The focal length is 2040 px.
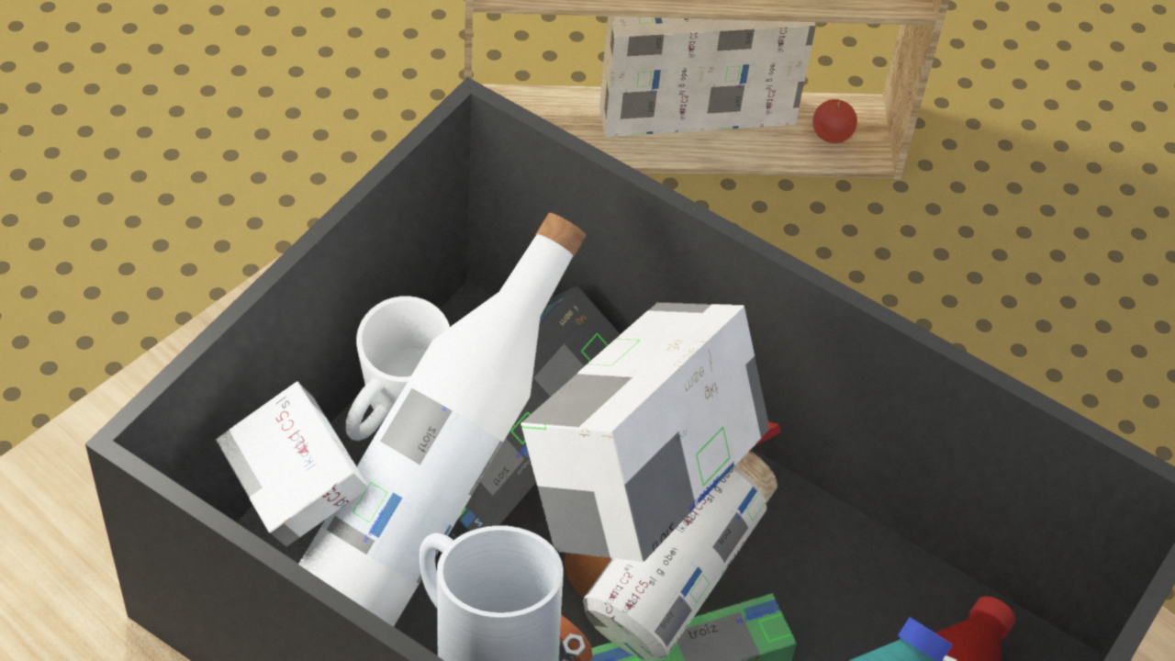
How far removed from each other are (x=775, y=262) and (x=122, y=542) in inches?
18.73

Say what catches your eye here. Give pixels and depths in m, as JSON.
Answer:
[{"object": "bottle", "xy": [442, 435], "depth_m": 1.341}, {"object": "nut", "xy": [576, 639], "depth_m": 1.338}]

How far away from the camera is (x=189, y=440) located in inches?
53.57

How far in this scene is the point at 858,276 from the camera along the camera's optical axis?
2874 mm

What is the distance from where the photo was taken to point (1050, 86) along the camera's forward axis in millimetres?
3124

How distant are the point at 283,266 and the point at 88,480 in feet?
0.887

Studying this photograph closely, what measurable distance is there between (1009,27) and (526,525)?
76.26 inches

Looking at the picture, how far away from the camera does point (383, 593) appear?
133.7cm

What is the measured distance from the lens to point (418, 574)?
4.443 feet

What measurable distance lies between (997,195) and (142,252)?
123.1 centimetres

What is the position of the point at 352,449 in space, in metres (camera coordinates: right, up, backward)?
(-0.177, -0.090, -1.536)

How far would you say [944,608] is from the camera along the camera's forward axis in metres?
1.483

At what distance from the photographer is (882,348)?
138.3 cm

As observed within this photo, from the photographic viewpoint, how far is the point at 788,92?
9.742 ft

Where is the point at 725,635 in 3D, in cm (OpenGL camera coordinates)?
(9.6, -21.2, -141.4)

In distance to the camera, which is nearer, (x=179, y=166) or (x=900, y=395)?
(x=900, y=395)

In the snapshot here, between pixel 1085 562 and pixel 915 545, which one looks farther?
pixel 915 545

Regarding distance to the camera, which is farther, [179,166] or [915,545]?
[179,166]
